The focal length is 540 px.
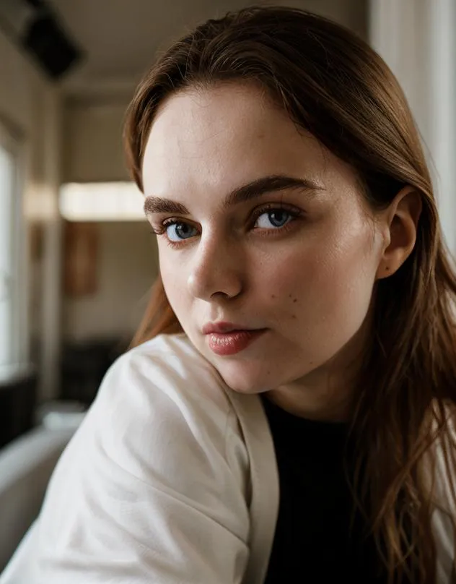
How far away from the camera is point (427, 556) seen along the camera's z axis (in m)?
0.72

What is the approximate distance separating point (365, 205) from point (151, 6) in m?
3.12

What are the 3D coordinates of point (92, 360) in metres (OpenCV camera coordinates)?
(-0.95, 0.48, 3.84)

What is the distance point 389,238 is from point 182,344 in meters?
0.30

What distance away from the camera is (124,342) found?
13.5ft

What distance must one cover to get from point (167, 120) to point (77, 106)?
408 centimetres

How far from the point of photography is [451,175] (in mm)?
1199

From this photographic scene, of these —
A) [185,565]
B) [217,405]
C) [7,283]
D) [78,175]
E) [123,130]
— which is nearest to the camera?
[185,565]

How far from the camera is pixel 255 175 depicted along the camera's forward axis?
558 mm

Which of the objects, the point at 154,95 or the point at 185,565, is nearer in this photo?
the point at 185,565

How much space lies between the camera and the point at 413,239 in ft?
2.28

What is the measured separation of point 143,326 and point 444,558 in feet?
1.79

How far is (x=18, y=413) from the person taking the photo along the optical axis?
2.43 m

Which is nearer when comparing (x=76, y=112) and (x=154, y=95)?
(x=154, y=95)

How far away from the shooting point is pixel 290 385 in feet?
2.45

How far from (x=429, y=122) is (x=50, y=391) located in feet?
11.7

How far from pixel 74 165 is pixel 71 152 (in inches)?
3.9

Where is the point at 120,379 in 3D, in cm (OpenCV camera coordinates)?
(-14, 11, 70)

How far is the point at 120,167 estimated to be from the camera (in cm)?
433

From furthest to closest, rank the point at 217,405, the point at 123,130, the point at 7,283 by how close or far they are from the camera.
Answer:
the point at 7,283 → the point at 123,130 → the point at 217,405

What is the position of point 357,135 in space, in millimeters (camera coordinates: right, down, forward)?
(143, -172, 599)

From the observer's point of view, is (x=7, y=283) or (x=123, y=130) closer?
(x=123, y=130)

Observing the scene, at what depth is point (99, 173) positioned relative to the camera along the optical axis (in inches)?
170
